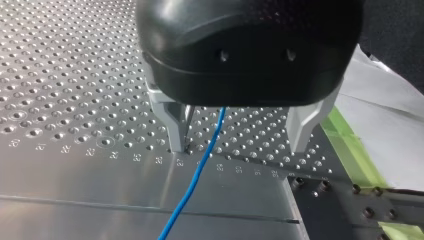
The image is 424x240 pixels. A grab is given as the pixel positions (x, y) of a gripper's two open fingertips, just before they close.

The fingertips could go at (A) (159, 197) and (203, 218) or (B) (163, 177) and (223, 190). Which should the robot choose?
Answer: B

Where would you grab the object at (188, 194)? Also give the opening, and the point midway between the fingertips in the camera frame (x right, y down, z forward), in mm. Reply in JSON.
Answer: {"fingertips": [[182, 174], [208, 185]], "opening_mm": 26, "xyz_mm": [-18, 46, 275]}

